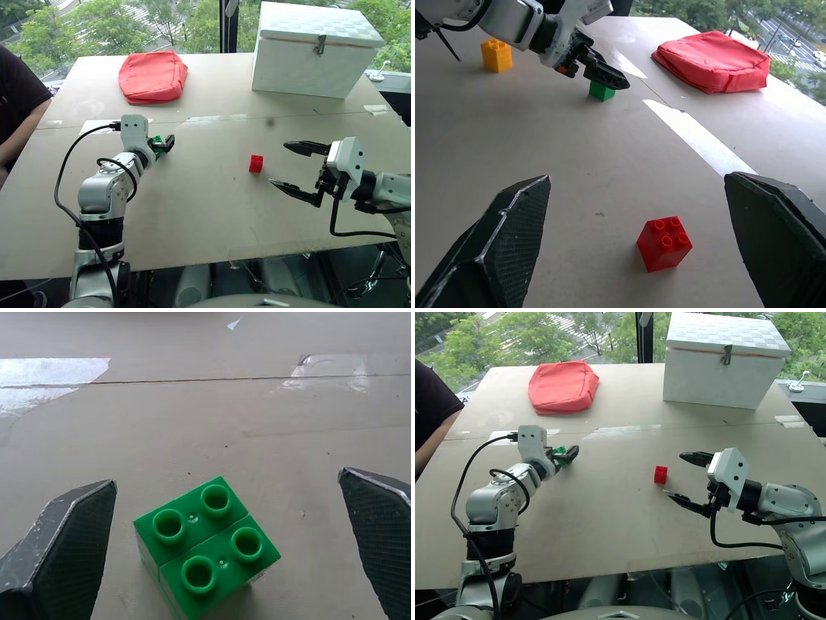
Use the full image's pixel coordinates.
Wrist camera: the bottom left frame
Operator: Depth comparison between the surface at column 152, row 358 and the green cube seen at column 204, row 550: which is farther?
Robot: the surface at column 152, row 358
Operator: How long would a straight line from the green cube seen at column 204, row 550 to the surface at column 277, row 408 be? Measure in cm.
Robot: about 11.0 centimetres
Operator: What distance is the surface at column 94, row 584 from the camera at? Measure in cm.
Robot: about 8.5 centimetres
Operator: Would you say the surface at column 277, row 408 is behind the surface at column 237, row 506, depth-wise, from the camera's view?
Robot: yes
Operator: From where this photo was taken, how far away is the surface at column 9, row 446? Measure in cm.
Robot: about 14.9 centimetres
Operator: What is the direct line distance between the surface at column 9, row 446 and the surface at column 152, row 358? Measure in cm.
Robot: about 9.4 centimetres
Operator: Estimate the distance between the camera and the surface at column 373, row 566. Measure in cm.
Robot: about 8.2 centimetres
